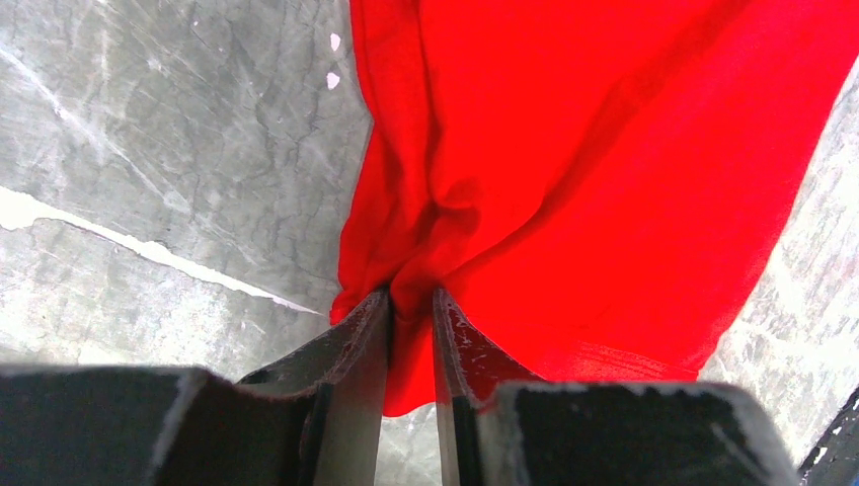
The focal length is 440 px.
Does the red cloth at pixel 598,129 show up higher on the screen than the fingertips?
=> yes
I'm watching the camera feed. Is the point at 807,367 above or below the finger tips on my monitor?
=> below
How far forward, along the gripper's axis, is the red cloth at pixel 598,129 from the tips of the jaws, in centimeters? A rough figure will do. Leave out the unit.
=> 5
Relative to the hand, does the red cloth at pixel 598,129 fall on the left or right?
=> right
